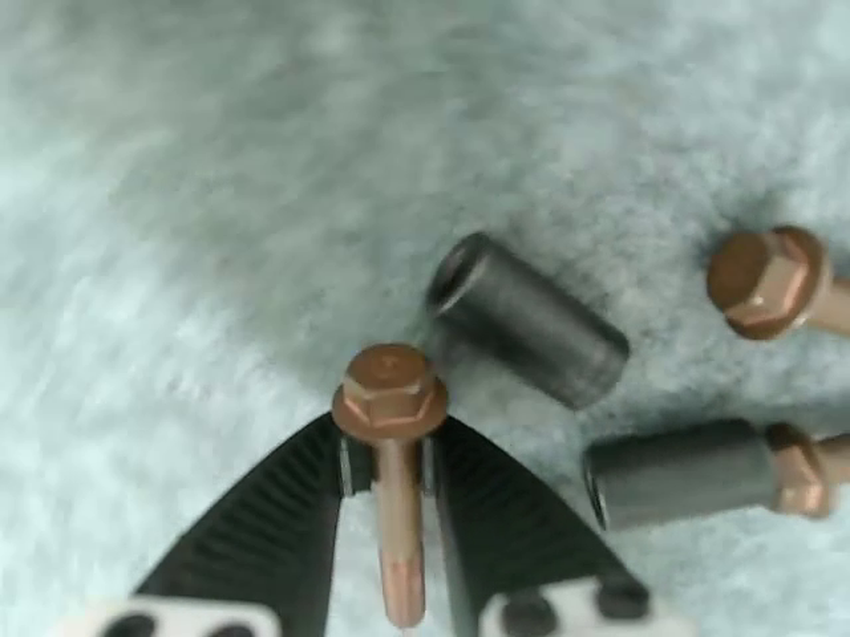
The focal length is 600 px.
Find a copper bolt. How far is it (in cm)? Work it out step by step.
Location: (772, 282)
Opposite edges: (775, 228), (781, 334)
Span in pixels = √((781 - 775)² + (334 - 228)²) = 106 px
Real span ≈ 1.8 cm
Distance from the camera = focal length × real span / span in pixels = 600 × 1.8 / 106 = 10.2 cm
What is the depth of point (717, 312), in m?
0.120
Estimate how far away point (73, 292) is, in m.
0.116
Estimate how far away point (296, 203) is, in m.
0.109
